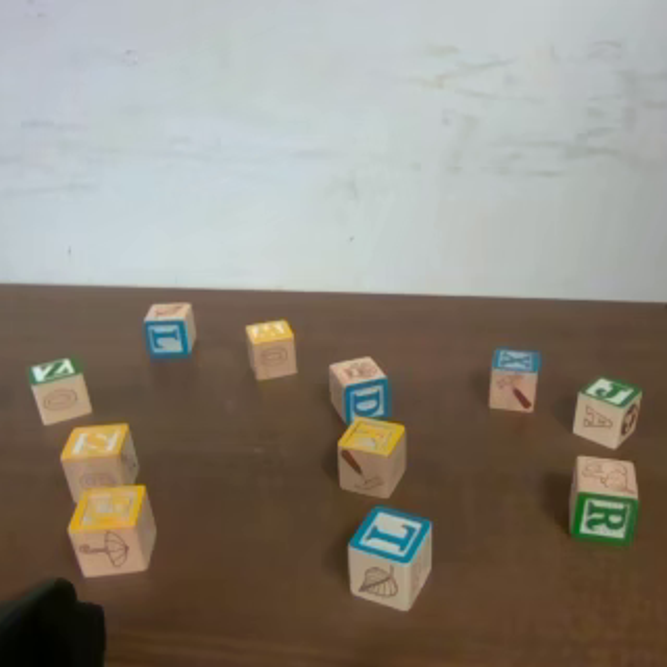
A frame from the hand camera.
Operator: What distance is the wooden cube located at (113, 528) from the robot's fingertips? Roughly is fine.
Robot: 10 in
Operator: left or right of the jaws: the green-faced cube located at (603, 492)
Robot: right
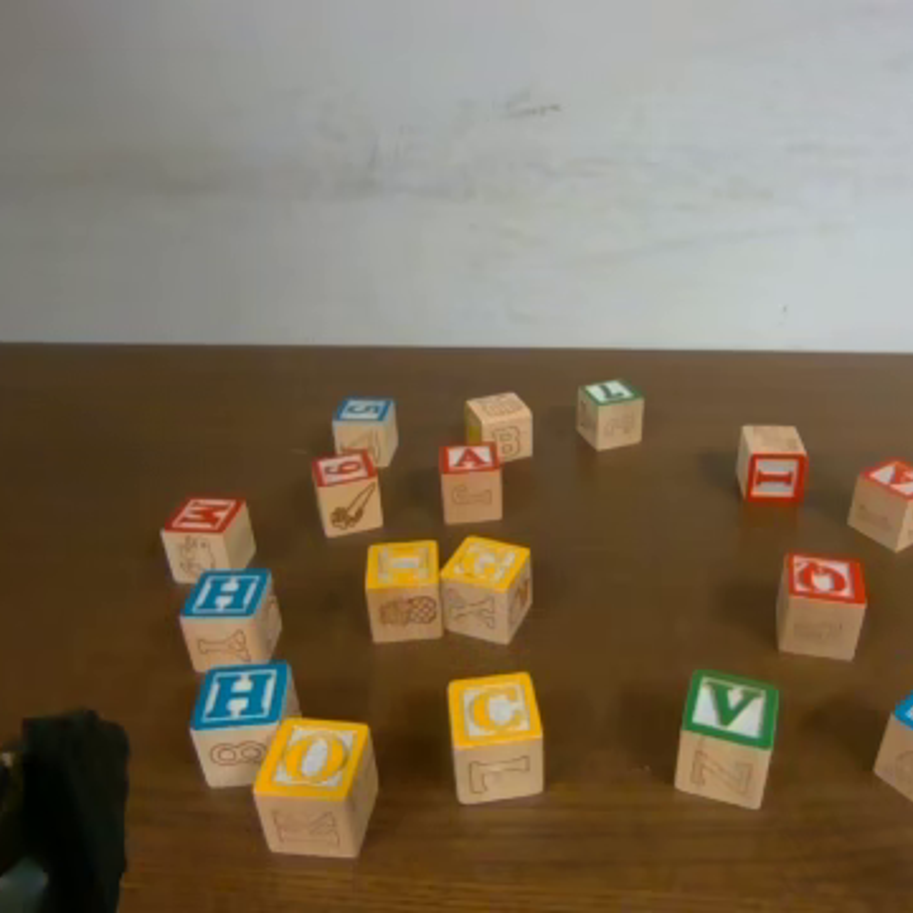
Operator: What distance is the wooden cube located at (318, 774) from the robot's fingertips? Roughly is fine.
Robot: 7 in
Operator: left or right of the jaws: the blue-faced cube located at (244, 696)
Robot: left
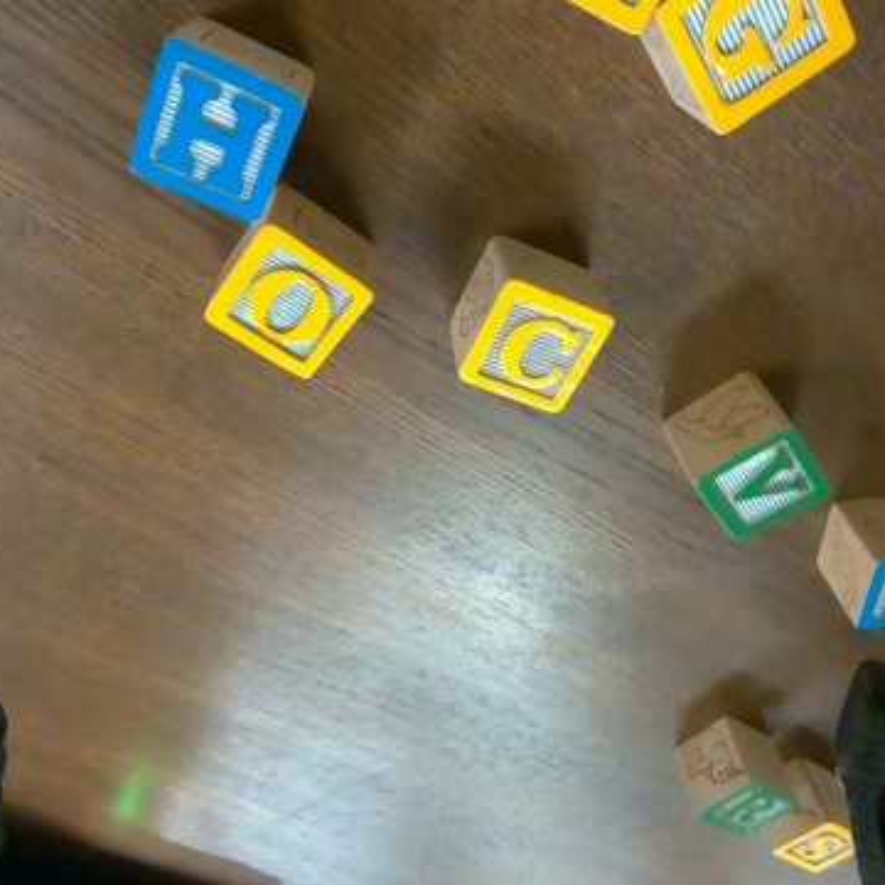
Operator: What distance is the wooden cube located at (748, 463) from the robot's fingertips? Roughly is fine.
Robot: 6 in
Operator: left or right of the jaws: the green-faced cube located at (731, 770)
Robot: right
